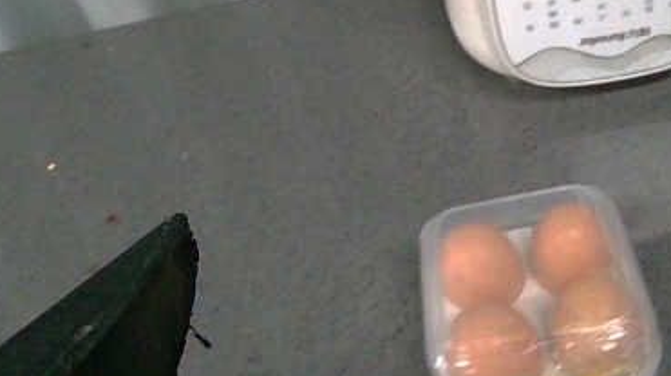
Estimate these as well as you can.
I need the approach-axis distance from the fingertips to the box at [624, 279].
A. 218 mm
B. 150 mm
B. 150 mm
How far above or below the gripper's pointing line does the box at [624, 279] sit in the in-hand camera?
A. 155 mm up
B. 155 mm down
B. 155 mm down
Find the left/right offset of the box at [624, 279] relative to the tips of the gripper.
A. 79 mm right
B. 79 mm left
A. 79 mm right
